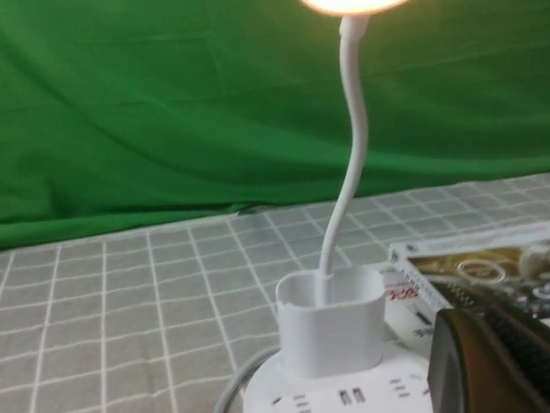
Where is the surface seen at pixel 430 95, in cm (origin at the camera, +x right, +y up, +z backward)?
(19.5, 13.8, -66.1)

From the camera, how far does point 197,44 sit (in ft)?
1.955

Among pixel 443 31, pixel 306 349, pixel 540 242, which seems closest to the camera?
pixel 306 349

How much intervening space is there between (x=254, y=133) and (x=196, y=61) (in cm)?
10.6

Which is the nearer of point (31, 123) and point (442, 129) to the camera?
point (31, 123)

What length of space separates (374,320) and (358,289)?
0.101ft

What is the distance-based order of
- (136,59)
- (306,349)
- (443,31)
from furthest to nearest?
(443,31)
(136,59)
(306,349)

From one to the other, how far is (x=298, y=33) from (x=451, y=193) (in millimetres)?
278

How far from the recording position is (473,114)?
68.2 cm

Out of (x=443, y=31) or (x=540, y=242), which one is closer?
(x=540, y=242)

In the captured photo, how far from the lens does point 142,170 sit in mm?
634

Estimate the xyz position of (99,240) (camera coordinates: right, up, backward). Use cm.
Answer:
(-20.0, -3.9, -60.2)

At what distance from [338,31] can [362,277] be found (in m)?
0.367

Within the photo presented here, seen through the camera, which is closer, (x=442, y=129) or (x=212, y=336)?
(x=212, y=336)

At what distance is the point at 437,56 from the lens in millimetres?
645

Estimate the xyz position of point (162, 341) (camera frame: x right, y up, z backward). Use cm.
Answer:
(-9.1, -10.9, -42.6)

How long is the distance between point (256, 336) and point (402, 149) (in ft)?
1.180

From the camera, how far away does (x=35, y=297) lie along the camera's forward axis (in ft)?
1.630

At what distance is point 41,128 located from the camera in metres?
0.596

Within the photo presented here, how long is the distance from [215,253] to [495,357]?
477mm

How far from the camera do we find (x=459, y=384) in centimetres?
9.2

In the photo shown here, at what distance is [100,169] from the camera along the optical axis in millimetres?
623

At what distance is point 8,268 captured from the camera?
21.69 inches
